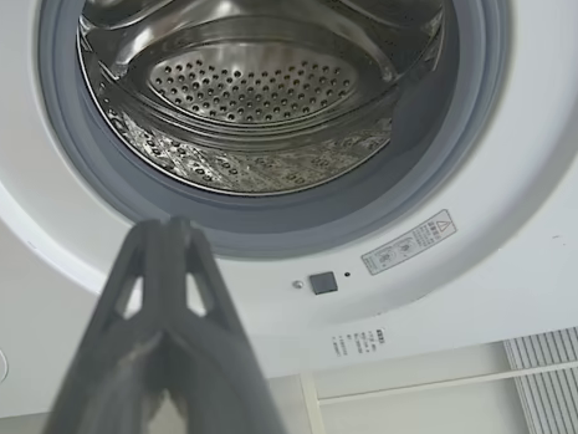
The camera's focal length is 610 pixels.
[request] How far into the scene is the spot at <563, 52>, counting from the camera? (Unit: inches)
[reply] Depth: 18.1 in.
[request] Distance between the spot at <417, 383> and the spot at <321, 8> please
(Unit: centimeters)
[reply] Best guess: 160.7 cm.
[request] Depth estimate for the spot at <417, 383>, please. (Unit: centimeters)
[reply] 214.0 cm.
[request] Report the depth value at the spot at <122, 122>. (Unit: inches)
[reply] Roughly 20.8 in from the viewpoint.
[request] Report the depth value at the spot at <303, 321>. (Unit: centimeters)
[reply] Approximately 59.5 cm.
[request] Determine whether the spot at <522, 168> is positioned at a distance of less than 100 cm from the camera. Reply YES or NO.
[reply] YES.
